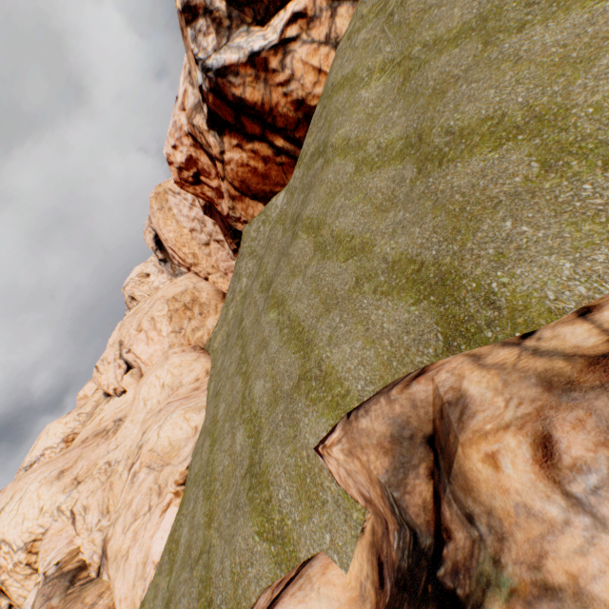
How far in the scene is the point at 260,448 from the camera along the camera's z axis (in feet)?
27.8

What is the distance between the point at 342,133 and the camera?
466 inches

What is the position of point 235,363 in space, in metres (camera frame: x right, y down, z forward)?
(-3.36, 2.85, 14.83)

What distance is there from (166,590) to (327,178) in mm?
15596

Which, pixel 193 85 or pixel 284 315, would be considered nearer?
pixel 284 315

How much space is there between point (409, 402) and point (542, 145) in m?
4.64

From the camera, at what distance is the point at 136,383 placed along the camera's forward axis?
39.0 m

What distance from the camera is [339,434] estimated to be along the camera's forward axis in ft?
17.7

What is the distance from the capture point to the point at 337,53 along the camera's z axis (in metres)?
15.4

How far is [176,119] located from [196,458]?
2847cm

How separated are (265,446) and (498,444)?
660 cm

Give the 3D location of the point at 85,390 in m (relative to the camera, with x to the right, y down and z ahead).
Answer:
(-41.49, 16.29, 57.59)

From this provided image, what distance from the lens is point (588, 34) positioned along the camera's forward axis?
5223 millimetres

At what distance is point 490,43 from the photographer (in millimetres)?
6949

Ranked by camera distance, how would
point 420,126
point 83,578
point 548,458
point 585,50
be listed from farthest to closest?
point 83,578 > point 420,126 > point 585,50 > point 548,458

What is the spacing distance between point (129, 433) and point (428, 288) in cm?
2542

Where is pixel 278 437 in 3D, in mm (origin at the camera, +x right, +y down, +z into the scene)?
(-675, 3426, 7859)

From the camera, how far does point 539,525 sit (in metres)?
2.42

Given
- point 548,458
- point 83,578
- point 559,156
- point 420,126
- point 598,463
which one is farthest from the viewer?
point 83,578

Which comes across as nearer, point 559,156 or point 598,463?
point 598,463

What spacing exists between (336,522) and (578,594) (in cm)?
435

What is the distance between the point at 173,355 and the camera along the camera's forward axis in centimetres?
2795

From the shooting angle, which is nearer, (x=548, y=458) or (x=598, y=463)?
(x=598, y=463)
